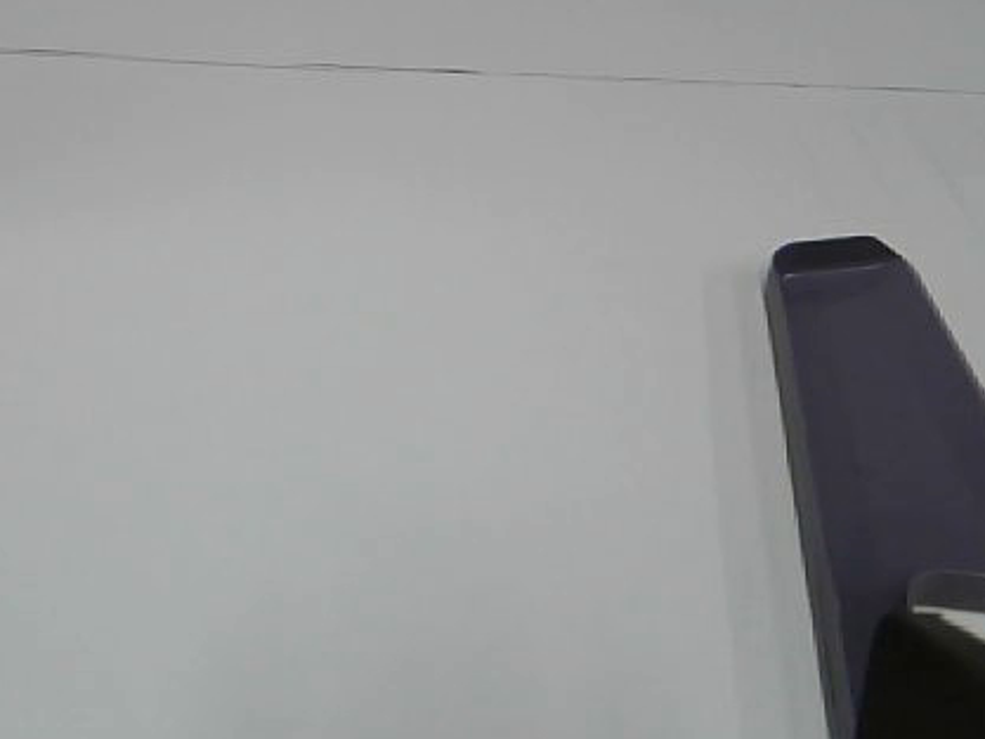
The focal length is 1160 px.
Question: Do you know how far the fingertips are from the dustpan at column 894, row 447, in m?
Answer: 0.406 meters

